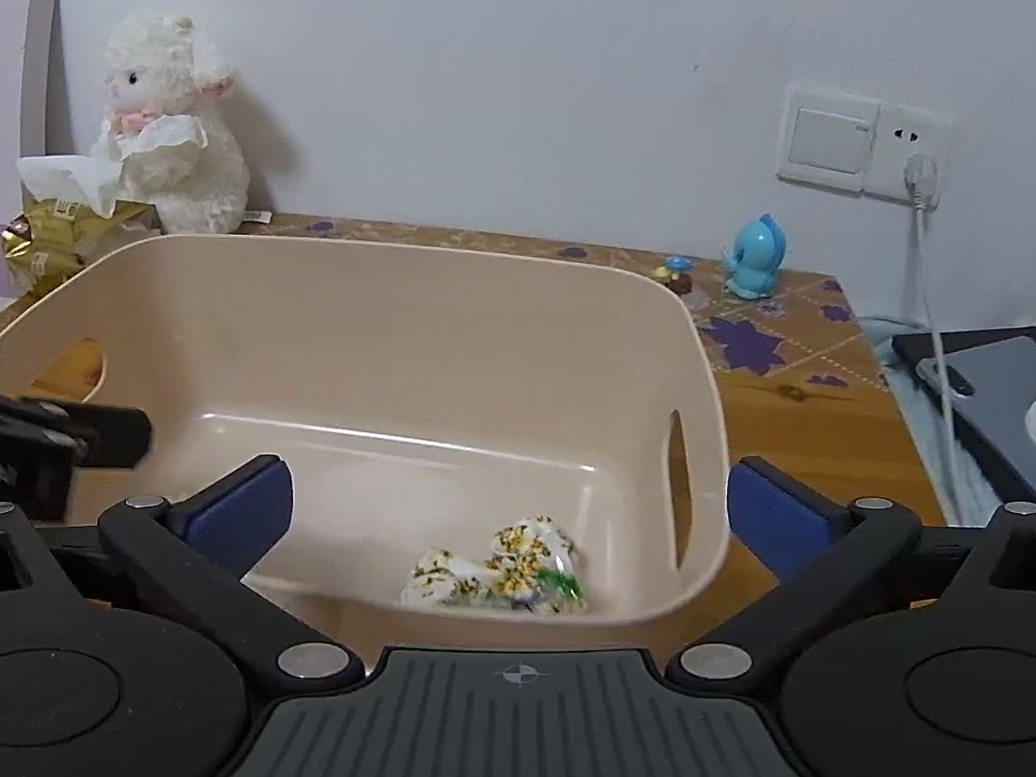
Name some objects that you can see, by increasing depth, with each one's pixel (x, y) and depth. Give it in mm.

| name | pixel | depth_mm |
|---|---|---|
| gold tissue pack | [52, 240] | 492 |
| white plush sheep | [181, 157] | 542 |
| blue toy figurine | [755, 256] | 549 |
| small yellow toy | [674, 273] | 568 |

